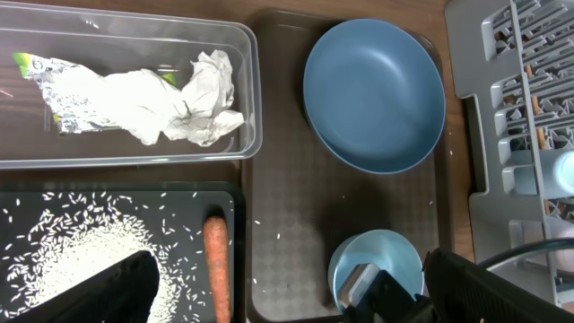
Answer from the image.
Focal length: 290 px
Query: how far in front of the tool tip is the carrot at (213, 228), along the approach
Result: 18.5cm
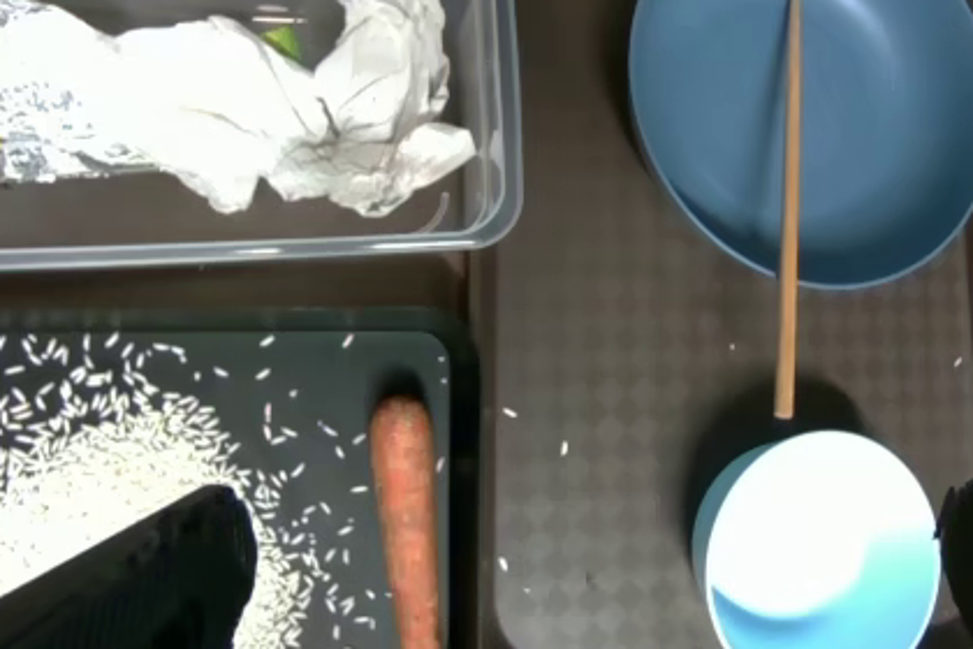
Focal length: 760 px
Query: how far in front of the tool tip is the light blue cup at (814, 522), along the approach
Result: 22.0cm
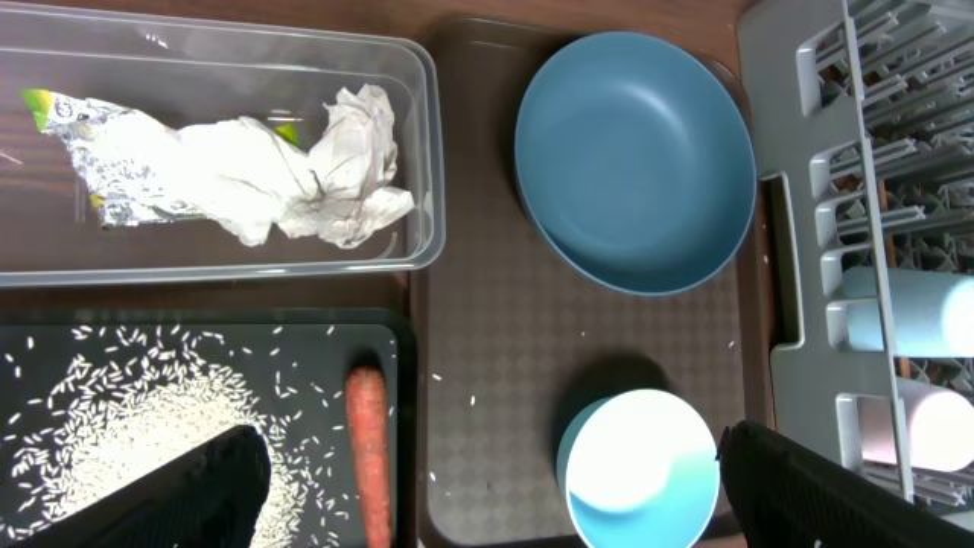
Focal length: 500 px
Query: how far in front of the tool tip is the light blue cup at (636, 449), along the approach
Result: 22.0cm
